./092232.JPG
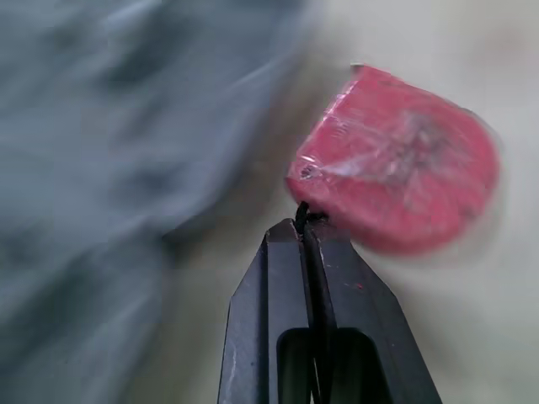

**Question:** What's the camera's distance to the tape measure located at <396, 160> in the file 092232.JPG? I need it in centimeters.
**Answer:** Approximately 10.2 centimeters.

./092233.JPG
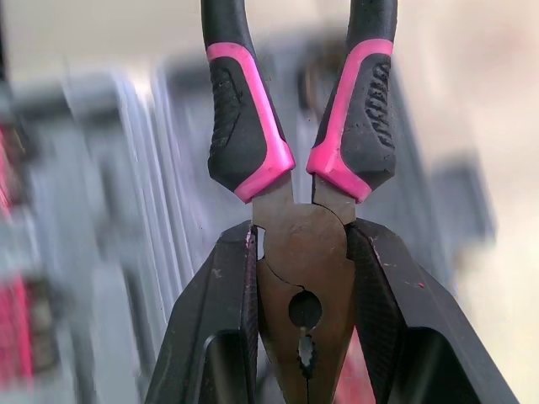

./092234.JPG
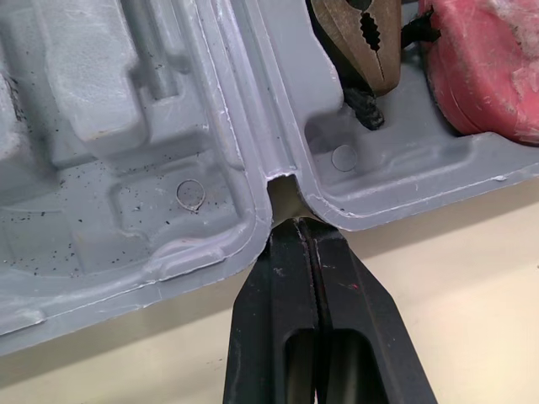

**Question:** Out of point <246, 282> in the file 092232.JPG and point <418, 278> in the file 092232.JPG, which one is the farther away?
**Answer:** I think point <418, 278> in the file 092232.JPG.

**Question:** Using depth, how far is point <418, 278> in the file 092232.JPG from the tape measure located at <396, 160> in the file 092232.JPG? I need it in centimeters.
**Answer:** roughly 3.6 centimeters

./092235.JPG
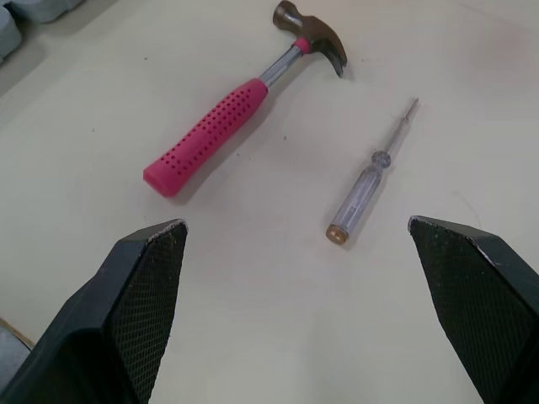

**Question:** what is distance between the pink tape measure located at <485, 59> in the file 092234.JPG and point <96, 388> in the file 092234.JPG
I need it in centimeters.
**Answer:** My estimate is 14.6 centimeters.

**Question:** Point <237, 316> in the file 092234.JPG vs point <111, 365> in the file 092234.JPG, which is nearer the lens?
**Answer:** That's point <237, 316> in the file 092234.JPG.

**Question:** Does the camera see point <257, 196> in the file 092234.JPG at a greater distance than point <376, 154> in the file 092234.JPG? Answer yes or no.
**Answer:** No

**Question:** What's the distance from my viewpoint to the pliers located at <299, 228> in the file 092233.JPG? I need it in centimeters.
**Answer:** Estimated at 8.3 centimeters.

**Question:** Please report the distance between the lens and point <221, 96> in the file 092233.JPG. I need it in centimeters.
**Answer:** 8.5 centimeters from the camera.

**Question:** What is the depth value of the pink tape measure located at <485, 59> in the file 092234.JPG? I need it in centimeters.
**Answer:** About 8.9 centimeters.

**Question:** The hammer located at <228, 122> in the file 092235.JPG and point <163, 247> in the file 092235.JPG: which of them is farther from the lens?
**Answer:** The more distant is the hammer located at <228, 122> in the file 092235.JPG.

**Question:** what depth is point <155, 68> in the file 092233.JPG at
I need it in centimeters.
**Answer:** I'd estimate 17.9 centimeters.

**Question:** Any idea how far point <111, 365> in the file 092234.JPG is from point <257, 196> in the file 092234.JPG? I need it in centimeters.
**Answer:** About 7.0 centimeters apart.

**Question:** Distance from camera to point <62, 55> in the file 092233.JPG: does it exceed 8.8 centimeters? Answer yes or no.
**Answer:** Yes

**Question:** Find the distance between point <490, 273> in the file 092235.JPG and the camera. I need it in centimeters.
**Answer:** About 6.6 centimeters.

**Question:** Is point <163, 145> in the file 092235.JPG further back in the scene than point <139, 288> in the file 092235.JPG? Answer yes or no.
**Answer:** Yes

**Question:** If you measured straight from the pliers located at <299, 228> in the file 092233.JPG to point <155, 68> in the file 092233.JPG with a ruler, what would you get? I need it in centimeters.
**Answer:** 14.3 centimeters or so.

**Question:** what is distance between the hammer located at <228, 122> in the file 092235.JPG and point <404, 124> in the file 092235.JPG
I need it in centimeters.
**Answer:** About 12.2 centimeters.

